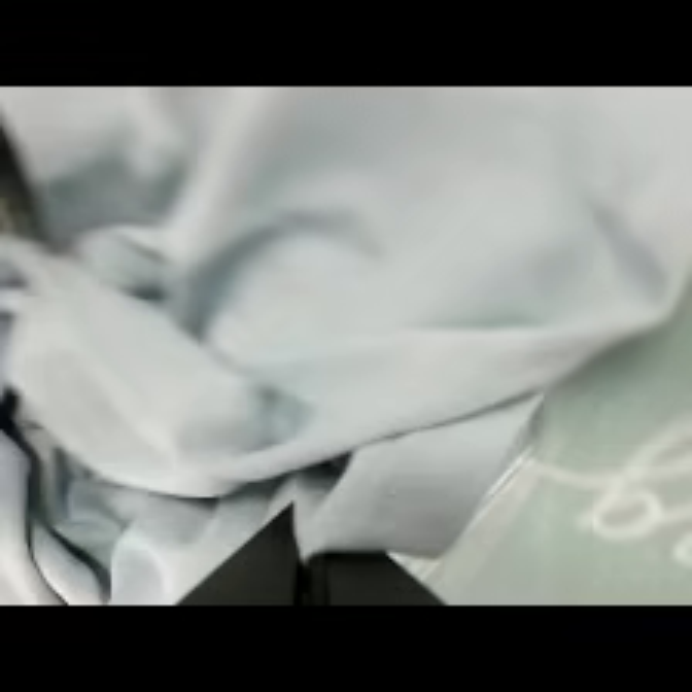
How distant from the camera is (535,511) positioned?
0.194m

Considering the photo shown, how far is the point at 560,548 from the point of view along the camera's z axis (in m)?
0.192

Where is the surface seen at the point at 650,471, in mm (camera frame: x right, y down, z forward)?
(83, 21, 168)

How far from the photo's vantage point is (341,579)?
143mm

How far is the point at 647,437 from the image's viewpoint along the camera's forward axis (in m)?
0.167

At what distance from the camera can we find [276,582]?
0.141 m

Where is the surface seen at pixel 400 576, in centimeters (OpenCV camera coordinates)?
(2.0, 3.9, 14.3)

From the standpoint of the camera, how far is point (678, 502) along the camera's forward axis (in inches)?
6.59

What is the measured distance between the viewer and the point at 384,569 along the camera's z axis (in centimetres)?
14.9

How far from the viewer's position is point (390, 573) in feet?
0.472

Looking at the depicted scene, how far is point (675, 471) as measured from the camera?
0.165 meters
